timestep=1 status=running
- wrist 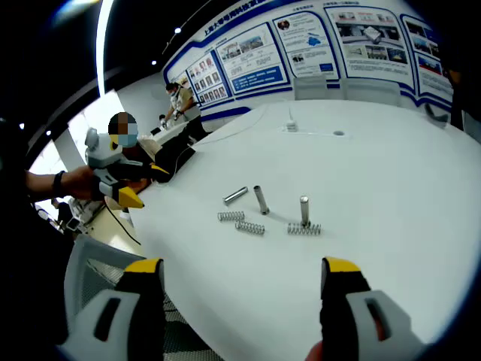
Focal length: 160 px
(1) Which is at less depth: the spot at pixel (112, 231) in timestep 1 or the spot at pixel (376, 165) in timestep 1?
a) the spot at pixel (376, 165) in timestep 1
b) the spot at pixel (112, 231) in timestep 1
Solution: a)
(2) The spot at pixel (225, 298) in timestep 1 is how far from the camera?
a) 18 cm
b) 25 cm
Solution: a)
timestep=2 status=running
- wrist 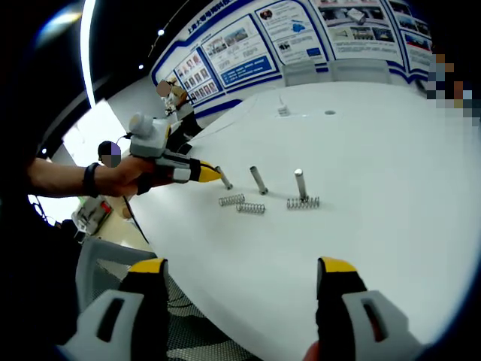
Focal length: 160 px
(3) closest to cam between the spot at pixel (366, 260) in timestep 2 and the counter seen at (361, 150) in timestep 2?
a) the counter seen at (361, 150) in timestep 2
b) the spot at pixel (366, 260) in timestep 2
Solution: b)
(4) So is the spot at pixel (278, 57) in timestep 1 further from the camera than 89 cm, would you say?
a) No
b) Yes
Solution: b)
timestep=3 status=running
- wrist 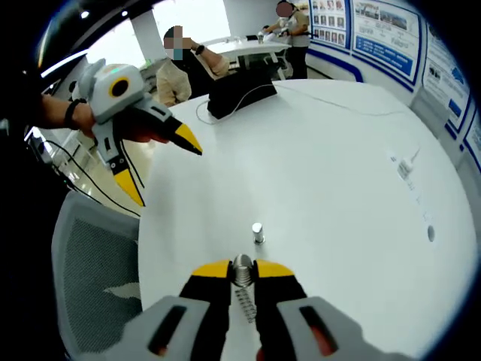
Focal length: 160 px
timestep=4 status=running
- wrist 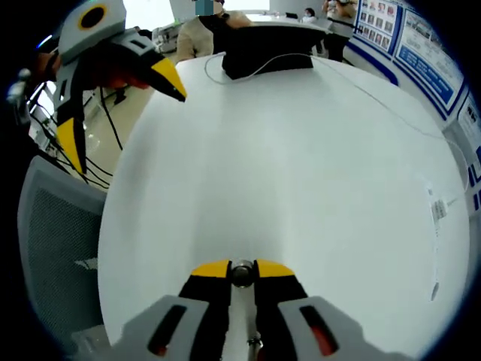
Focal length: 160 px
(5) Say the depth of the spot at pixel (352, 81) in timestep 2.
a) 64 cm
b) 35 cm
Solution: a)
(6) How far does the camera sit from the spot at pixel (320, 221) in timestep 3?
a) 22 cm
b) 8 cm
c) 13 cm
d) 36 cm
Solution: a)
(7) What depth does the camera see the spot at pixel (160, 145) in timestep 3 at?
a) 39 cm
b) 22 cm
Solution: a)
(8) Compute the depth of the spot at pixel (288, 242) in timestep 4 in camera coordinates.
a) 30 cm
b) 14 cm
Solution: b)
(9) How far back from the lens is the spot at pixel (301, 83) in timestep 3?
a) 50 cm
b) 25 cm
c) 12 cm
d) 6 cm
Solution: a)
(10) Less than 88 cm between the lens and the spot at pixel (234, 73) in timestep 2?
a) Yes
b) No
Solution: b)
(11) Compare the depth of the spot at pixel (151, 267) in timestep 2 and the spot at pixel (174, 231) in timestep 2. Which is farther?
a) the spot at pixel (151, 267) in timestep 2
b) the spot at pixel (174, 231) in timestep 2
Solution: b)
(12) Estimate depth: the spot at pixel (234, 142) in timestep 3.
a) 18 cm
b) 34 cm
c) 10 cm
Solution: b)
